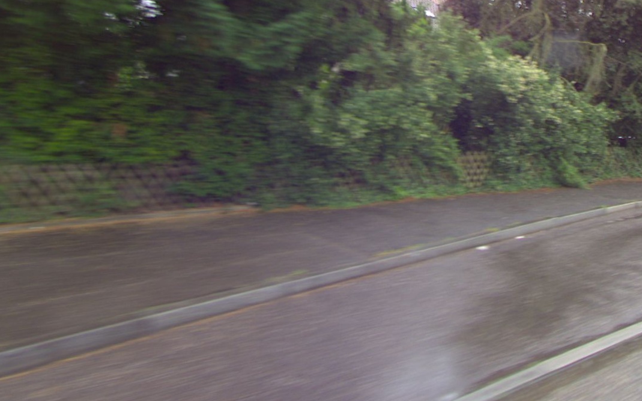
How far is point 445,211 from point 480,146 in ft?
10.8

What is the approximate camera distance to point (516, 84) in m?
10.0

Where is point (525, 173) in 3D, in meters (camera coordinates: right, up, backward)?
(3.94, 0.48, -11.13)

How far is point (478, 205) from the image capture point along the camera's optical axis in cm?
888

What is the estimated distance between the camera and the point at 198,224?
708 centimetres

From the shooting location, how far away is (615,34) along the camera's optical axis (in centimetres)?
1323

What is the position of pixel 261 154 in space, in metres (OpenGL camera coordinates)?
(-0.78, 0.59, -8.10)

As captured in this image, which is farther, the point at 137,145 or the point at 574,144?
the point at 574,144

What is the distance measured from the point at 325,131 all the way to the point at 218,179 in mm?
1534

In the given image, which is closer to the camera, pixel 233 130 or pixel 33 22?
pixel 33 22

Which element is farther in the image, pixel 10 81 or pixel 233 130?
pixel 233 130

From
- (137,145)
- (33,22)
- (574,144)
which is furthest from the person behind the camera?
(574,144)

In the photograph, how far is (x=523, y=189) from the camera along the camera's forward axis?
35.5 feet

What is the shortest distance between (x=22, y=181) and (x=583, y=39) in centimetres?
1278

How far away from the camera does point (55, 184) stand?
275 inches

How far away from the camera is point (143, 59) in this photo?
7552 mm

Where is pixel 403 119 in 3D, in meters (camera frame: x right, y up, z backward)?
(1.21, 1.14, -8.67)

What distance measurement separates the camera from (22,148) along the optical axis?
698 cm

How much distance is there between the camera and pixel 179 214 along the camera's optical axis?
7563mm

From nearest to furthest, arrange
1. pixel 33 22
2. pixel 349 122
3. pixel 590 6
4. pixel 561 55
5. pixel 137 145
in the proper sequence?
pixel 33 22 → pixel 137 145 → pixel 349 122 → pixel 590 6 → pixel 561 55

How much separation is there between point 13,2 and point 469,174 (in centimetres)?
729

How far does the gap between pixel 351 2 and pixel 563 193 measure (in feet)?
16.5

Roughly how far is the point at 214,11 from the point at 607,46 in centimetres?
1068
